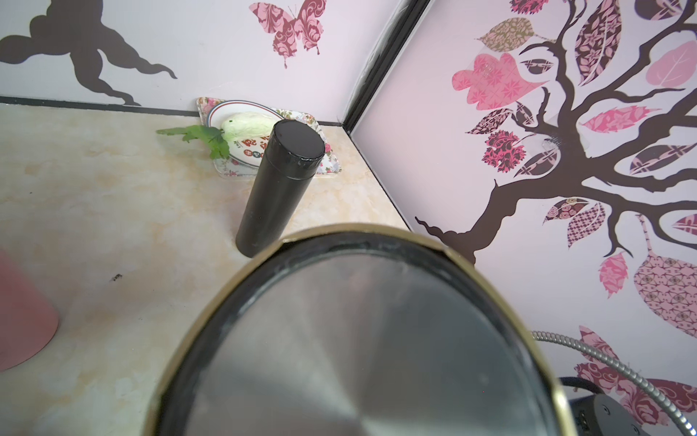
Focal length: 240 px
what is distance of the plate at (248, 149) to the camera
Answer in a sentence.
That's 51.9 centimeters.
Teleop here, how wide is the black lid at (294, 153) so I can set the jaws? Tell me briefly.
Just about 5.9 centimeters.
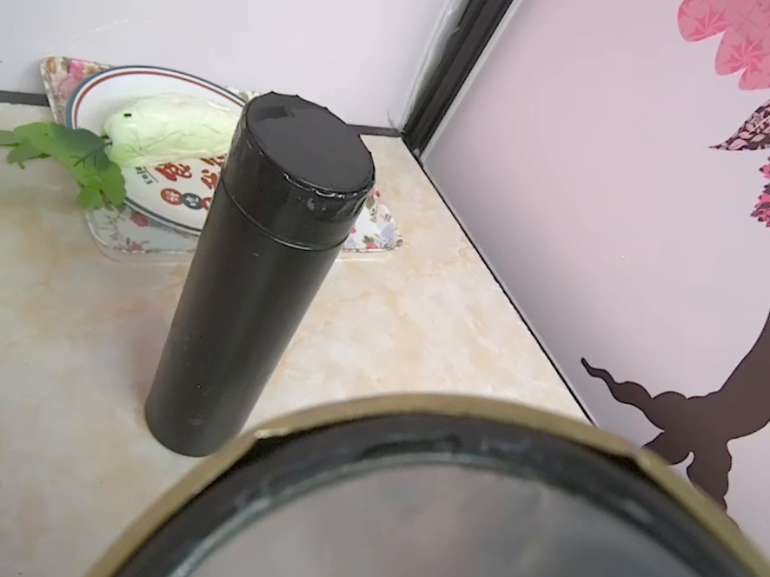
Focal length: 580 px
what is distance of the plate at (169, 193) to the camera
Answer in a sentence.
That's 49.3 centimeters.
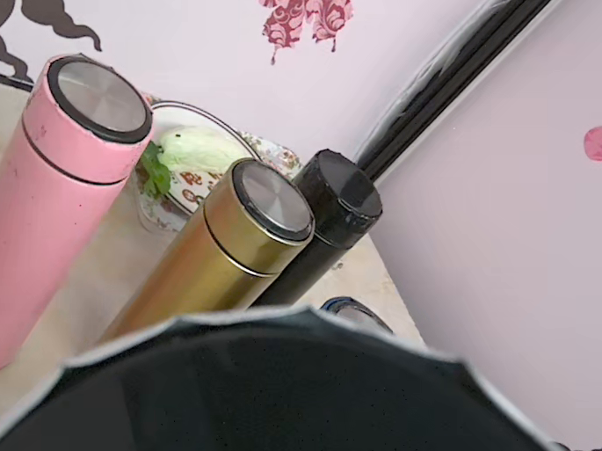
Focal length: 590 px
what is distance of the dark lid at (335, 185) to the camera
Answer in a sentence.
That's 40.1 centimeters.
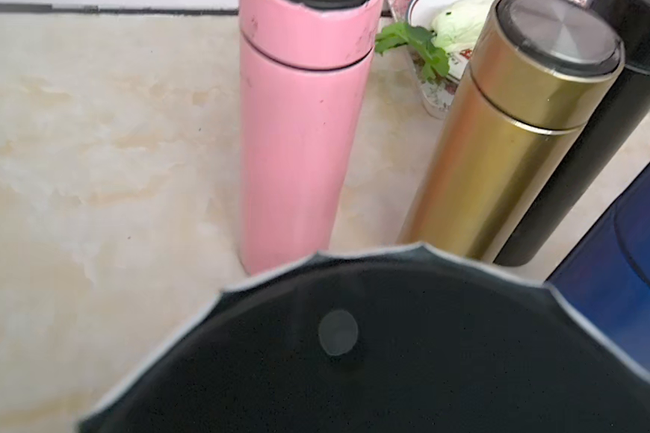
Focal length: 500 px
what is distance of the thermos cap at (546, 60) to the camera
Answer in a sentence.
That's 20.7 centimeters.
